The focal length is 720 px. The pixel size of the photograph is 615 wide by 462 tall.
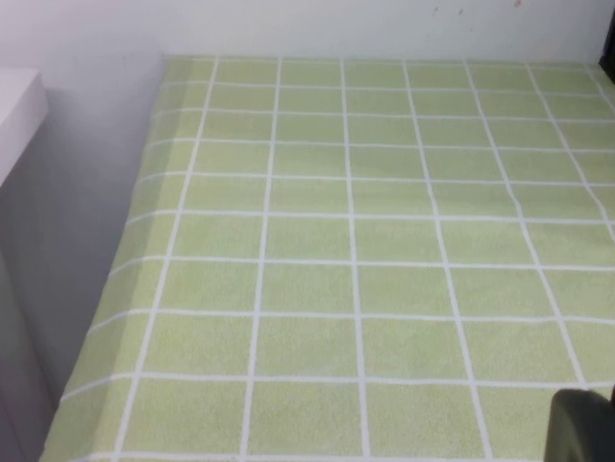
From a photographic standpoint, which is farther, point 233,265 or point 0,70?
point 0,70

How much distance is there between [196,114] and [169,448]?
0.887 feet

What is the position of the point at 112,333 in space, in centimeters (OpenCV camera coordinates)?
(-8.9, 4.7, 33.1)

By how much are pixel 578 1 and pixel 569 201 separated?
0.689 ft

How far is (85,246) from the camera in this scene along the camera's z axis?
669mm

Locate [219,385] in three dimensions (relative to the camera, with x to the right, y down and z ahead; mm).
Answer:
(-37, 66, 304)

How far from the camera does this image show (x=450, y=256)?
14.93 inches

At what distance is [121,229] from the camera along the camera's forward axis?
2.161 ft

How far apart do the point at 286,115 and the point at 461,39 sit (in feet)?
0.547

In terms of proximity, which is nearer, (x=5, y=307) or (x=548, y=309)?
(x=548, y=309)

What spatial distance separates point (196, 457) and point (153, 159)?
0.226 metres

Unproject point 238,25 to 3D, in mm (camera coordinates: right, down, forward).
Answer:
(-52, -154, 551)

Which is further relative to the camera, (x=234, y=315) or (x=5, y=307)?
(x=5, y=307)

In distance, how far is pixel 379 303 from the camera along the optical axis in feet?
1.143

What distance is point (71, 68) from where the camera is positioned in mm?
564

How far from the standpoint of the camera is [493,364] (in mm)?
318

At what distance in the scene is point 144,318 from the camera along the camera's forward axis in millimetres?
337

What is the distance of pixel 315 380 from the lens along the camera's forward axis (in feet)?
1.011

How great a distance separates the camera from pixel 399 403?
11.78 inches

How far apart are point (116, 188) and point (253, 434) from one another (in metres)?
0.394

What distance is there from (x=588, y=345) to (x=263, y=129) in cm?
25.0
